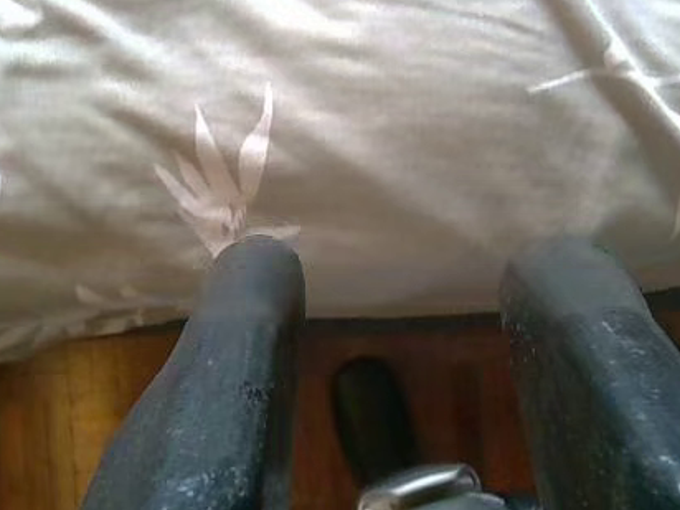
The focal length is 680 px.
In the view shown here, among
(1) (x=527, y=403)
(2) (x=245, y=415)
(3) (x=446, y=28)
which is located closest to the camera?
(2) (x=245, y=415)

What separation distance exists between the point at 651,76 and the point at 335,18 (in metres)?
0.095

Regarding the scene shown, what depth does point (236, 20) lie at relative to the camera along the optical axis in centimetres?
19.2

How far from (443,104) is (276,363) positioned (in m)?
0.142

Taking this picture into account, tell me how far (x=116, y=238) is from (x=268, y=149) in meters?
0.058

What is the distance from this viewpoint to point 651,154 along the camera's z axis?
20.1 cm

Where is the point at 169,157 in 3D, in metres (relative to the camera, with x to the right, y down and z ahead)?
(-0.051, -0.029, 0.201)

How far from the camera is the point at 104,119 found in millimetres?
197

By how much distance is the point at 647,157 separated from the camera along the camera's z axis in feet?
0.662

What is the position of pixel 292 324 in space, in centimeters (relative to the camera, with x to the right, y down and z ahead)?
(-0.6, 0.8, 8.1)

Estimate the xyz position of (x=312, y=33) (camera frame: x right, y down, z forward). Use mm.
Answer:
(-8, -64, 192)

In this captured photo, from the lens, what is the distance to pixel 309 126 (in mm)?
197

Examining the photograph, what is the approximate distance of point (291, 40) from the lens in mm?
192

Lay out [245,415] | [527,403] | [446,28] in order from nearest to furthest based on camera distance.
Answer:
[245,415] < [527,403] < [446,28]

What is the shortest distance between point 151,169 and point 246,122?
33 mm

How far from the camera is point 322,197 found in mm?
206

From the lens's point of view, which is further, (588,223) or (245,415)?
(588,223)

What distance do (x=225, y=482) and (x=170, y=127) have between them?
0.158 m

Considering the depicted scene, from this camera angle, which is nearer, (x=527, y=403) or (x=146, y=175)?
(x=527, y=403)

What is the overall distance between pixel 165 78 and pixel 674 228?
0.551ft

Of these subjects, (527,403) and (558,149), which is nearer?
(527,403)

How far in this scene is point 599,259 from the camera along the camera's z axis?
0.086m

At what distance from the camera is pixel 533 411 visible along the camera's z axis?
8.6 cm
